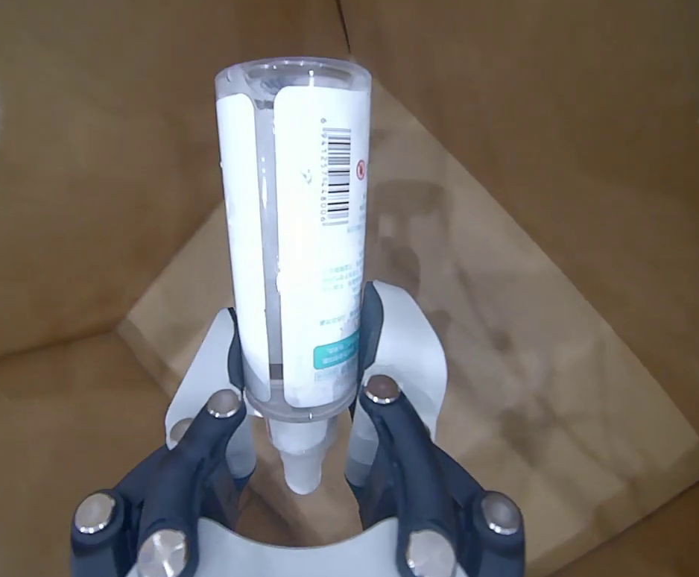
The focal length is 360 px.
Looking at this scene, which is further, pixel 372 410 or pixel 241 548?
pixel 372 410

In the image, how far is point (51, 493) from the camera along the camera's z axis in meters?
0.140

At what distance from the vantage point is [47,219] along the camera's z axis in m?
0.124

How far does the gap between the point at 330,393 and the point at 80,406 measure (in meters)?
0.161

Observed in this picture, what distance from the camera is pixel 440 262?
197 mm

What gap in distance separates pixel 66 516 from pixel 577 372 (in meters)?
0.250

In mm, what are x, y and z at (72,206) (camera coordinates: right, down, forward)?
(-108, -32, 129)

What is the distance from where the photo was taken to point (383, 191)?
19.6cm

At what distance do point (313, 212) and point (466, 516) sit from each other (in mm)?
71

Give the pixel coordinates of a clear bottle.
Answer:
(296, 186)

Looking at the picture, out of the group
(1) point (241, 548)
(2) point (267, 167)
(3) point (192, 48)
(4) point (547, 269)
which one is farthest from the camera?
(4) point (547, 269)

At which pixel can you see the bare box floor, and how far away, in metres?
(520, 364), 0.197 metres

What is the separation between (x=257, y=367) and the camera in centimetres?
10.0

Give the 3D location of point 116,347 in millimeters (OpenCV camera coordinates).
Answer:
(-153, 40, 222)

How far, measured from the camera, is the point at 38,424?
154mm

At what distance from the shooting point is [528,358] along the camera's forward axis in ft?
0.643

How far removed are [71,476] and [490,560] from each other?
0.181 meters

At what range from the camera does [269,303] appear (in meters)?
0.093

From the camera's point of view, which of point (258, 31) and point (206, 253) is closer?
point (258, 31)
